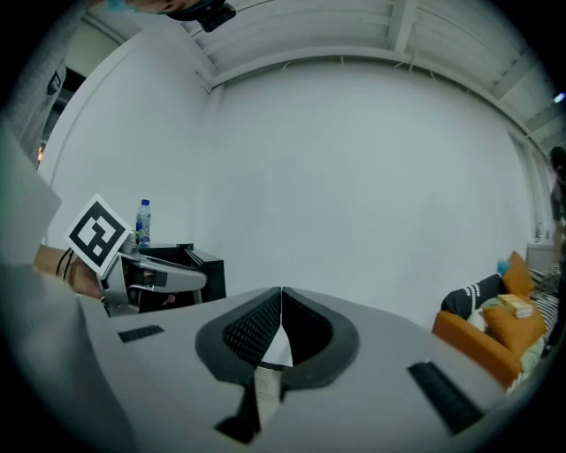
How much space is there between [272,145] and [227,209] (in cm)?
53.7

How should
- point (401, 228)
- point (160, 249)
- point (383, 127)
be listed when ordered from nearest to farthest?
1. point (160, 249)
2. point (401, 228)
3. point (383, 127)

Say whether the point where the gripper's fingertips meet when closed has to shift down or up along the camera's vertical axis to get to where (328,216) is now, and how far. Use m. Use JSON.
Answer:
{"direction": "up", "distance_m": 0.090}

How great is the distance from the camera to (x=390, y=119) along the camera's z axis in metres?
0.648

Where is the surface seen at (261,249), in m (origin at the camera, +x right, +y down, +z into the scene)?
(-0.142, 0.159, 0.804)

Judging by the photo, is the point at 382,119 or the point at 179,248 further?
the point at 382,119

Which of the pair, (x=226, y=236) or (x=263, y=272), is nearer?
(x=263, y=272)

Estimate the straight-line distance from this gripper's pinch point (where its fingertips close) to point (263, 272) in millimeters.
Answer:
737

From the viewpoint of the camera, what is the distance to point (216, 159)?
95.2 centimetres

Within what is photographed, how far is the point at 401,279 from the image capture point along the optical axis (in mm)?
573

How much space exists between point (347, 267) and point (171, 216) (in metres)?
1.184

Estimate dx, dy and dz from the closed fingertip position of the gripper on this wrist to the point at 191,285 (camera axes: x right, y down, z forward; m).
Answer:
(-0.114, 0.028, 0.038)

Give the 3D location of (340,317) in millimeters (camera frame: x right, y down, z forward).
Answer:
(31, 52, 62)

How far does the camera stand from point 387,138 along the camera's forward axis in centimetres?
65.1

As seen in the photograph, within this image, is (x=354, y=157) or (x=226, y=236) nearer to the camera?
(x=354, y=157)

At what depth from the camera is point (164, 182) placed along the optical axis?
2.396 ft

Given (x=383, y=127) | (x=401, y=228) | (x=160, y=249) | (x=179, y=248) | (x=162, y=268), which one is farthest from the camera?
(x=383, y=127)

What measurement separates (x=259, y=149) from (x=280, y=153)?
0.542ft

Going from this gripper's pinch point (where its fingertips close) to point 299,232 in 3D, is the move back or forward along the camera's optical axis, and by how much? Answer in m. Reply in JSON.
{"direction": "forward", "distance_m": 0.644}

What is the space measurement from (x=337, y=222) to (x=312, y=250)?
0.675 ft

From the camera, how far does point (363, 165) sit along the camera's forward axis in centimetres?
68.4

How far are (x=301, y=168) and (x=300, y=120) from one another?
39.1cm

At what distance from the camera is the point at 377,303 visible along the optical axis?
59.4cm

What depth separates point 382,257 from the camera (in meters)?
0.618

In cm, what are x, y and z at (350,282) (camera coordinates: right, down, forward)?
(35.8, 32.4, 65.1)

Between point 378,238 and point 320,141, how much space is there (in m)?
0.675

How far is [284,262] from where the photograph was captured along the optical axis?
0.761 meters
